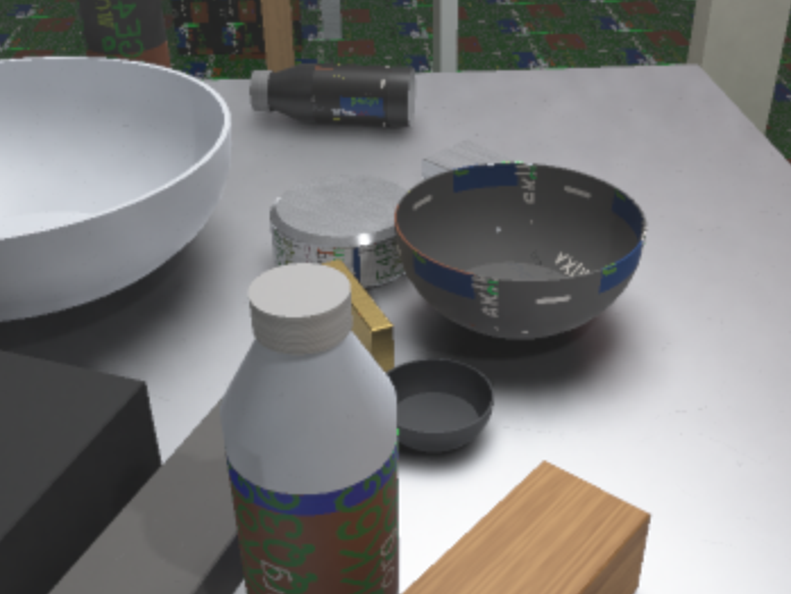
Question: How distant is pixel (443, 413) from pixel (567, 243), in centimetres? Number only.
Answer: 14.8

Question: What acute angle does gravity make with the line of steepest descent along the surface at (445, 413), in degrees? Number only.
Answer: 90

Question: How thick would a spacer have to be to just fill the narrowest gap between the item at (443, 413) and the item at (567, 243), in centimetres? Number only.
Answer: 2.3

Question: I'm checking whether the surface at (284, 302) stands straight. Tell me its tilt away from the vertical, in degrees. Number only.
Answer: 90

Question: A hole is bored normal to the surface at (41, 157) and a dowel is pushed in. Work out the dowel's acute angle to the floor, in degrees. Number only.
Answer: 53

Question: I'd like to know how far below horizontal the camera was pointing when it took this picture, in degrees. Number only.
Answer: 32

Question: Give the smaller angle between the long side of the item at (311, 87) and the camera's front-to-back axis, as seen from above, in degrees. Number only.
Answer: 81

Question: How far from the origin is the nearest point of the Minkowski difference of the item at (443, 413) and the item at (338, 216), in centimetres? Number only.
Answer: 9.1

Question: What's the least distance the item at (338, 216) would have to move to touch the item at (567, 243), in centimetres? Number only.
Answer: 0.8

